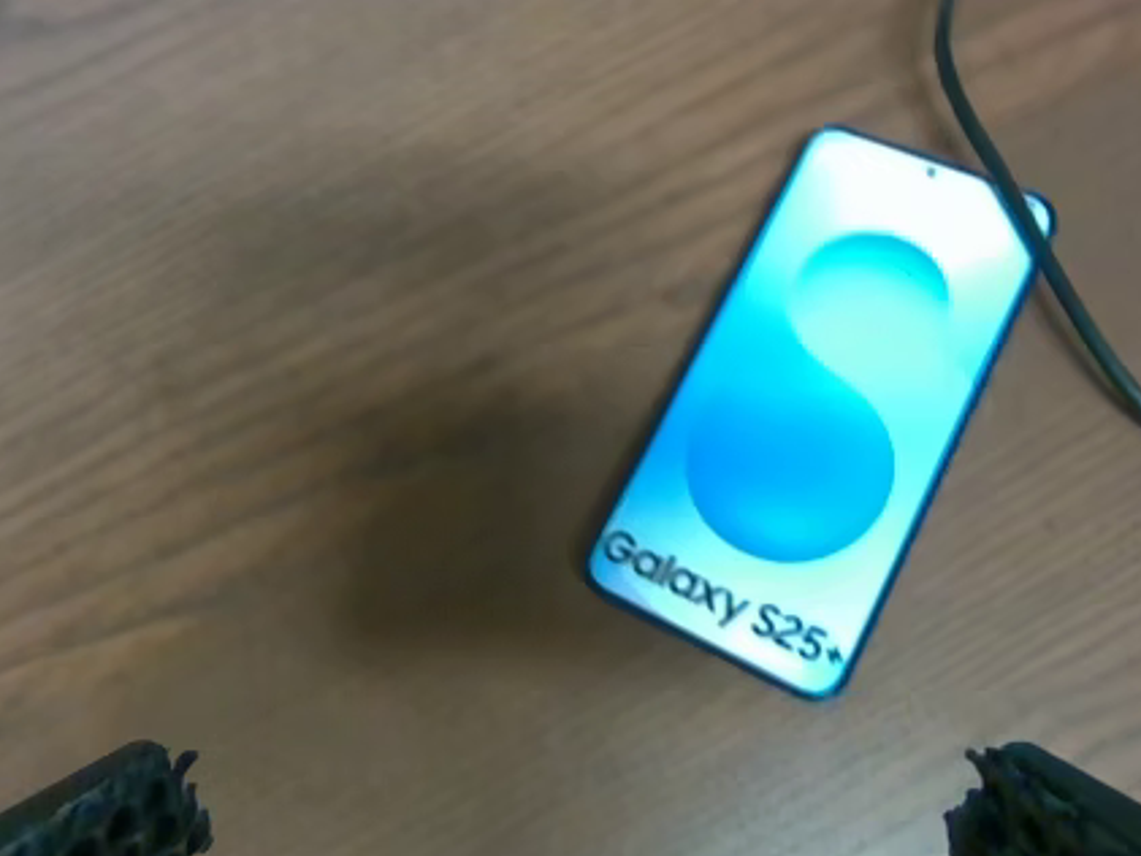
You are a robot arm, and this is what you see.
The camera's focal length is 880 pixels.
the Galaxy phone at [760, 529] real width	7.2 cm
